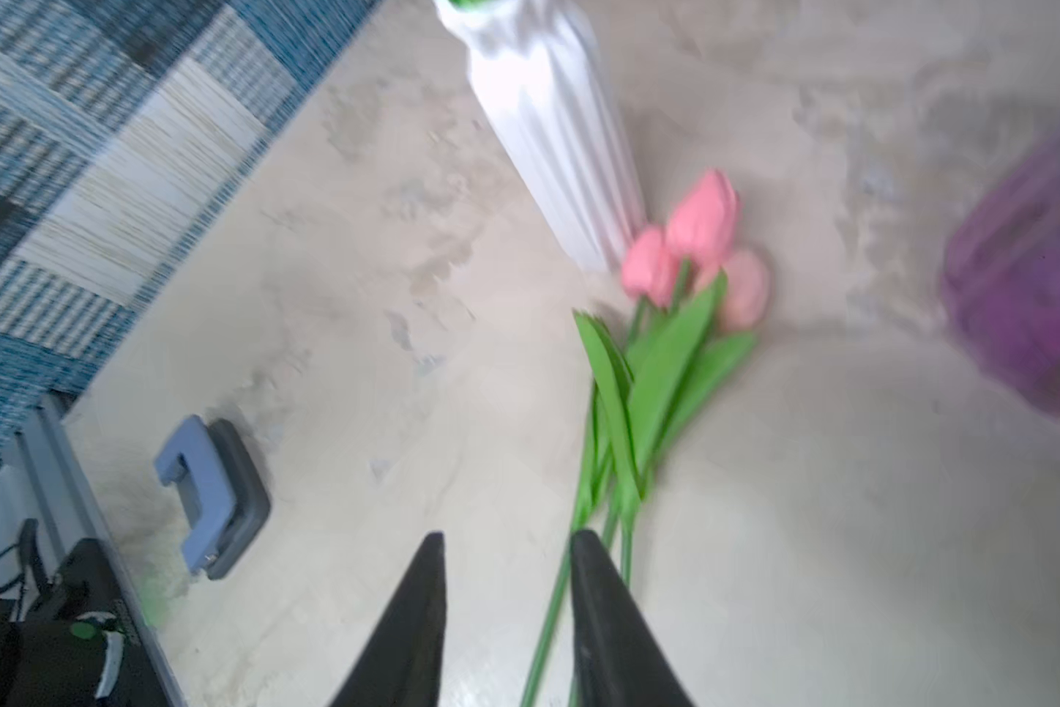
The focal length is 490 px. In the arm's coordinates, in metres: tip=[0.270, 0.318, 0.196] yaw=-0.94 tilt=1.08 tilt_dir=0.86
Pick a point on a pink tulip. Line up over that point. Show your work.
Pink tulip: pixel (651, 266)
Where the gripper would land: (660, 602)
Error right in the image ≈ 0.023 m
Error up in the image ≈ 0.154 m
Image right, in the arm's axes = (cos(yaw), sin(yaw)) = (cos(-0.94), sin(-0.94)) = (0.590, -0.808)
Image up, in the arm's axes = (-sin(yaw), cos(yaw)) = (0.808, 0.590)
Move = error right × image right + error up × image up = 0.023 × (0.590, -0.808) + 0.154 × (0.808, 0.590) = (0.138, 0.072) m
Target = tip + move = (0.270, 0.318) + (0.138, 0.072) = (0.408, 0.390) m
Distance to move = √(0.138² + 0.072²) = 0.156 m
Lined up to begin with (within 0.02 m)? 0.156 ≥ 0.02, so no
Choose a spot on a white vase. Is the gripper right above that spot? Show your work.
White vase: pixel (539, 83)
Where the gripper would land: (660, 602)
Error right in the image ≈ -0.001 m
Error up in the image ≈ 0.169 m
Image right, in the arm's axes = (cos(yaw), sin(yaw)) = (cos(-0.94), sin(-0.94)) = (0.590, -0.808)
Image up, in the arm's axes = (-sin(yaw), cos(yaw)) = (0.808, 0.590)
Move = error right × image right + error up × image up = -0.001 × (0.590, -0.808) + 0.169 × (0.808, 0.590) = (0.136, 0.101) m
Target = tip + move = (0.270, 0.318) + (0.136, 0.101) = (0.406, 0.419) m
Distance to move = √(0.136² + 0.101²) = 0.169 m
Lined up (within 0.02 m)? 0.169 ≥ 0.02, so no
